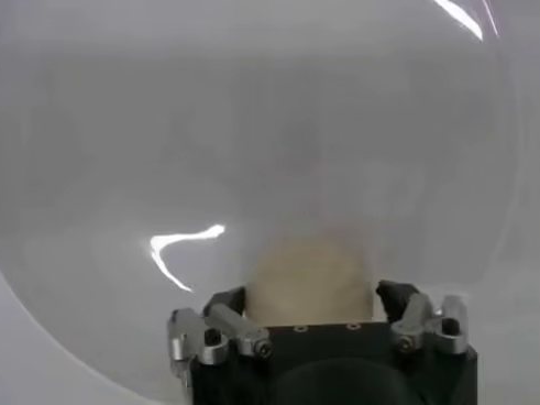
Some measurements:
Please tell me the depth of the spot at pixel [221, 192] as seen from the camera. Use millimetres. Answer in JSON.

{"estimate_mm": 205}

Not the pixel distance, the real one: how far is the spot at pixel [221, 192] from the spot at pixel [119, 247], in millimetres? Answer in JSON.

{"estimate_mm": 63}

What is the distance between the camera and the spot at pixel [418, 253], in millimetres? Answer in JSON.

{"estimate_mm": 216}

Under 500 millimeters from the camera, the spot at pixel [119, 247]? Answer in JSON.

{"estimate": true}

Where along the depth axis is the spot at pixel [355, 349], counting from the camera, in millimetres? Answer in JSON.

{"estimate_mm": 141}

Estimate how far from the lens the spot at pixel [132, 150] is. Use millimetres. Answer in JSON.

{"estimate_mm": 200}

What depth does the camera see the spot at pixel [62, 208] at, in millimetres? Answer in JSON.

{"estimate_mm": 198}

Quick one: depth of the spot at pixel [85, 17], in millimetres? Answer in JSON.

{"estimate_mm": 194}

